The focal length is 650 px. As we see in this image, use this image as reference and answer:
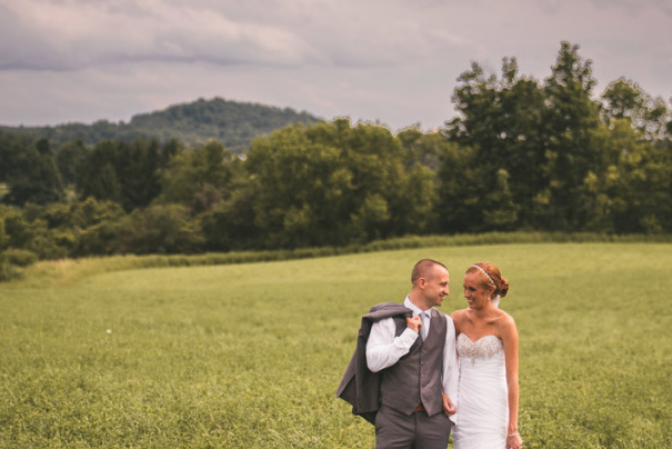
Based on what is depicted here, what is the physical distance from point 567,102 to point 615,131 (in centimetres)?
607

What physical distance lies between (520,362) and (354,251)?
47.9 meters

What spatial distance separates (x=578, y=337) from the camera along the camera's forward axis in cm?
2163

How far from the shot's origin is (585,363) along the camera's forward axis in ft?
57.0

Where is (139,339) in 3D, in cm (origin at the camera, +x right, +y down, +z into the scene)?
(-576, 337, 1875)

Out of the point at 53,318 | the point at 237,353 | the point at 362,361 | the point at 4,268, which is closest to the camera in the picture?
the point at 362,361

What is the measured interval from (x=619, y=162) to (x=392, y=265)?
117 feet

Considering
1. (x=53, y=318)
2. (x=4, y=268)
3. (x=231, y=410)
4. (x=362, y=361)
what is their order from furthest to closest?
(x=4, y=268), (x=53, y=318), (x=231, y=410), (x=362, y=361)

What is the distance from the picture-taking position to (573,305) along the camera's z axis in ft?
95.3

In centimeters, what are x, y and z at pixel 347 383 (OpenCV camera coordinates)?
(11, 172, 705)

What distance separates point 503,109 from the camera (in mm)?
78639

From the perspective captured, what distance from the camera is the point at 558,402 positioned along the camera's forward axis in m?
13.3

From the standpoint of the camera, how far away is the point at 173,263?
62.0 metres

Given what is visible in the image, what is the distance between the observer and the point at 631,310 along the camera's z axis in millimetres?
27263

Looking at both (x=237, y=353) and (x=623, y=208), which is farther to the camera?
(x=623, y=208)

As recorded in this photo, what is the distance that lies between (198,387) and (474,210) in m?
64.6

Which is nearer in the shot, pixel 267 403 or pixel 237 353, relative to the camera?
pixel 267 403

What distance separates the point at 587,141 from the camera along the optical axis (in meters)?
74.1

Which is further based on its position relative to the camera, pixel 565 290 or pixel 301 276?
pixel 301 276

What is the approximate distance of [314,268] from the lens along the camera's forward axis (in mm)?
51309

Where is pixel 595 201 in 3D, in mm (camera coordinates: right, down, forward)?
(27661, -2422, 71229)

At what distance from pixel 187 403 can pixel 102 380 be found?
258 cm

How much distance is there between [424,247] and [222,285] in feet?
88.0
